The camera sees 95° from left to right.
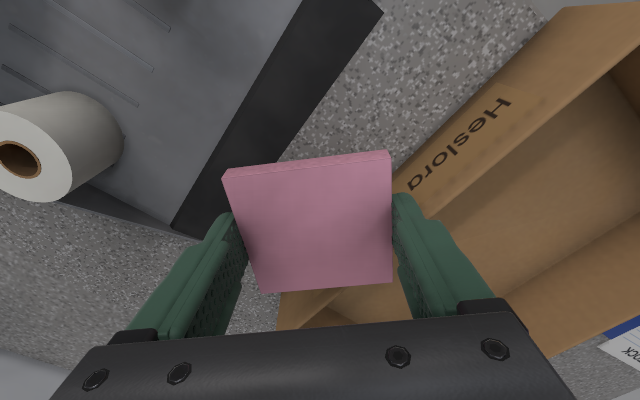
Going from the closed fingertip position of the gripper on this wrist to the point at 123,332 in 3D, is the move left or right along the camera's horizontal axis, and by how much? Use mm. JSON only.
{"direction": "left", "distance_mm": 53}

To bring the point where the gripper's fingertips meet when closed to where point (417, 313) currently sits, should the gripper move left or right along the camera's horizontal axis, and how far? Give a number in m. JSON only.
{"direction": "right", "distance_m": 0.037}

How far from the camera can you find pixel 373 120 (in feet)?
0.741

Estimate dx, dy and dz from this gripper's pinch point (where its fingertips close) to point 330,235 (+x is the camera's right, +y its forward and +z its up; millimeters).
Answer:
(7, -5, -4)

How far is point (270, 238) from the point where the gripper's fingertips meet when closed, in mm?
24

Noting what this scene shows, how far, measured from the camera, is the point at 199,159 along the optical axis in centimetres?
23.8

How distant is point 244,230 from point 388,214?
7.1 cm

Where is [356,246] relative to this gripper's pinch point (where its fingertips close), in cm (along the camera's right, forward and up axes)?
(2.1, -0.1, -1.0)

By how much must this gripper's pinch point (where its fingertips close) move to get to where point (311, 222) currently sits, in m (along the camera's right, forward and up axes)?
(-0.002, -0.009, 0.003)

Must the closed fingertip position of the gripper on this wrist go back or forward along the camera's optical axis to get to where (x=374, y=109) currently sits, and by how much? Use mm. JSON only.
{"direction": "forward", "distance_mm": 69}

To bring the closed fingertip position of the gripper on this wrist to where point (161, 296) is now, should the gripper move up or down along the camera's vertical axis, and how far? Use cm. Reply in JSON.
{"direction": "down", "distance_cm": 1.8}

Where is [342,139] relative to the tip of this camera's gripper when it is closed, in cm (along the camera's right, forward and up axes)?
(2.0, 8.1, 6.2)

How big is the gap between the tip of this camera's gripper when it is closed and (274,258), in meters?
0.028

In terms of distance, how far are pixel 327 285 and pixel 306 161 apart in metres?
0.074

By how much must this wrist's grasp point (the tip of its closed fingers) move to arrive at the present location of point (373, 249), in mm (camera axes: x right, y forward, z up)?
(30, -1, -12)

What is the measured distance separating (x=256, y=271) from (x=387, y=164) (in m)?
0.091

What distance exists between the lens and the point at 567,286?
274 mm

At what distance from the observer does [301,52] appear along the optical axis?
19.7cm

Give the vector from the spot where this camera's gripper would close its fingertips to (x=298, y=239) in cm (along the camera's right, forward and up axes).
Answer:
(-0.9, -0.3, -0.6)

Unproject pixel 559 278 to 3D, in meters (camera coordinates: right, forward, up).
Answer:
(0.230, 0.283, -0.075)
